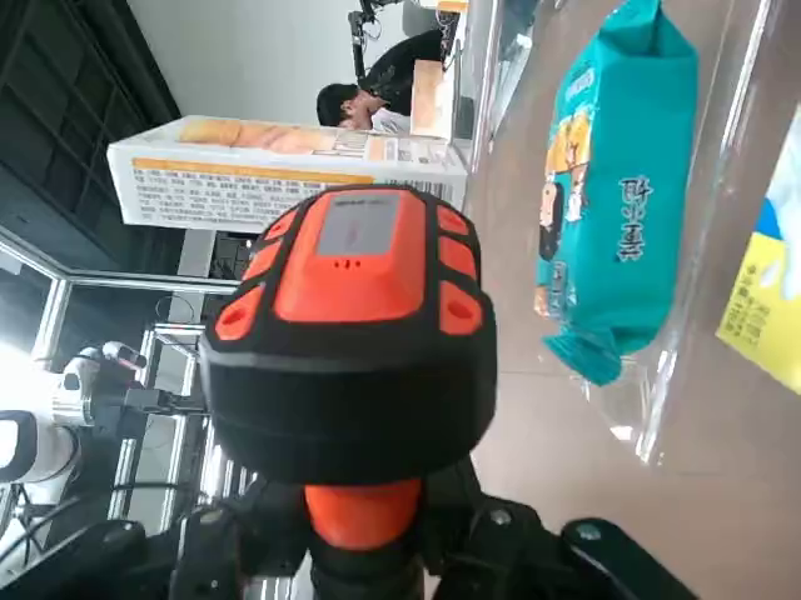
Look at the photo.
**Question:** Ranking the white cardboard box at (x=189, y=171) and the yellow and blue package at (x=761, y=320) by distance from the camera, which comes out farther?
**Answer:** The farther one is the white cardboard box.

